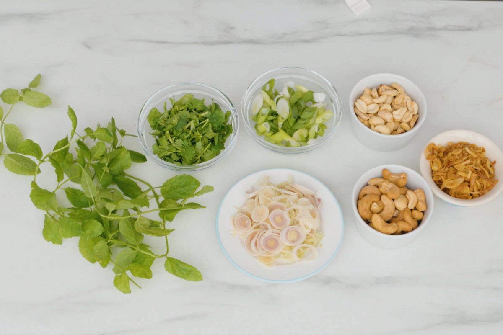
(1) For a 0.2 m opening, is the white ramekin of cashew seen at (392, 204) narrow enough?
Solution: Yes
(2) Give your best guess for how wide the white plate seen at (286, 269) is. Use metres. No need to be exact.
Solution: 0.14 m
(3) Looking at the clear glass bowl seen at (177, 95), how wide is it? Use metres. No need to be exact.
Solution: 0.12 m
